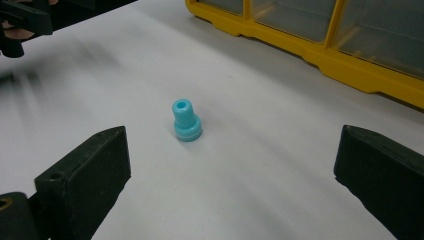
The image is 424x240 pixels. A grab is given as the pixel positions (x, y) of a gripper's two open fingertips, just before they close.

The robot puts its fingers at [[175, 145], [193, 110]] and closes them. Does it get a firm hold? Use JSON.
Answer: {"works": true}

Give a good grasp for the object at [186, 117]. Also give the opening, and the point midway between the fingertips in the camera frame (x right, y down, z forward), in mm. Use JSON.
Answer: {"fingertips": [[151, 126], [225, 127]], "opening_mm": 72, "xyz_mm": [-23, 7, 206]}

